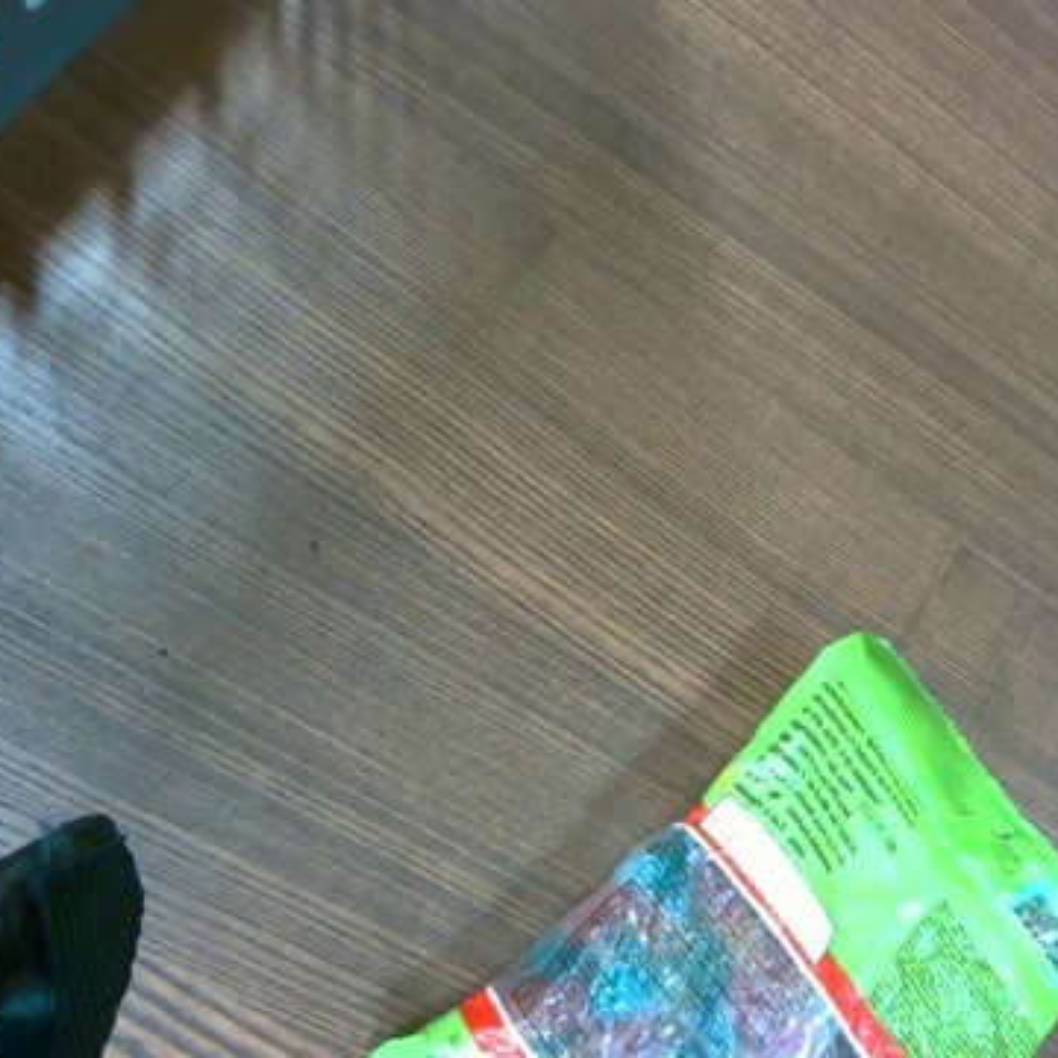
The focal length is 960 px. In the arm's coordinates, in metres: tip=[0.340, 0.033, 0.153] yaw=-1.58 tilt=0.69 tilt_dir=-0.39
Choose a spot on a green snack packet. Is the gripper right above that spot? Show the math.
Green snack packet: pixel (839, 921)
Where the gripper would land: (425, 764)
Gap right in the picture ≈ 0.109 m
Gap up in the picture ≈ -0.041 m
Picture right, in the arm's axes = (cos(yaw), sin(yaw)) = (cos(-1.58), sin(-1.58)) = (-0.009, -1.000)
Picture up, in the arm's axes = (-sin(yaw), cos(yaw)) = (1.000, -0.009)
Move = gap right × picture right + gap up × picture up = 0.109 × (-0.009, -1.000) + (-0.041) × (1.000, -0.009) = (-0.042, -0.109) m
New position = tip + move = (0.340, 0.033) + (-0.042, -0.109) = (0.298, -0.076) m
Length of the move = √((-0.042)² + (-0.109)²) = 0.117 m
Lined up (within 0.02 m)? 0.117 ≥ 0.02, so no
